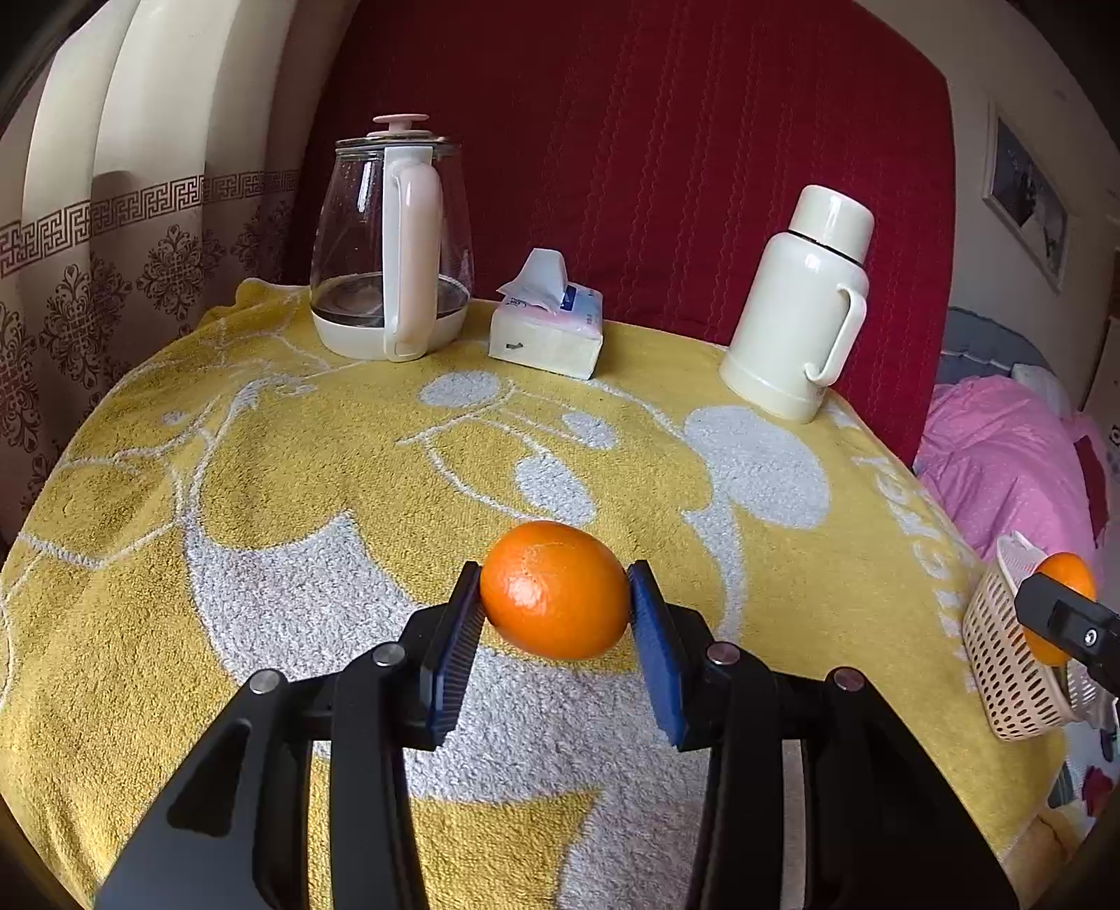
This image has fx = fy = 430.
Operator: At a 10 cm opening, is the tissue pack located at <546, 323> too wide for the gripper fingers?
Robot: nope
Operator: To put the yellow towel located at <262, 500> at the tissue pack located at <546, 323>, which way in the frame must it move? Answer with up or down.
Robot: up
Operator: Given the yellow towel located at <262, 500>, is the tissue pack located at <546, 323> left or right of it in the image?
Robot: right
